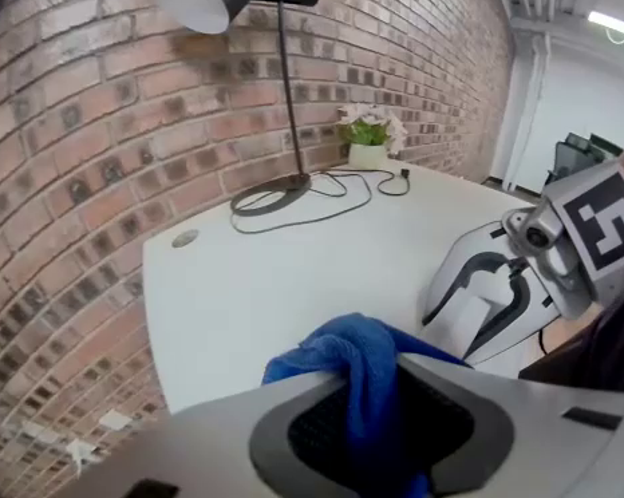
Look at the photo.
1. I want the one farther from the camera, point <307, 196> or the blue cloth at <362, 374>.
Point <307, 196>
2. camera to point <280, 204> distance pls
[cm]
42.6 cm
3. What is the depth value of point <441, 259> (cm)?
24.4 cm
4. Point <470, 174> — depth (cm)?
166.4 cm
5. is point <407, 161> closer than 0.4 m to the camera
No
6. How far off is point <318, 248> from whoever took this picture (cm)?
30.4 cm
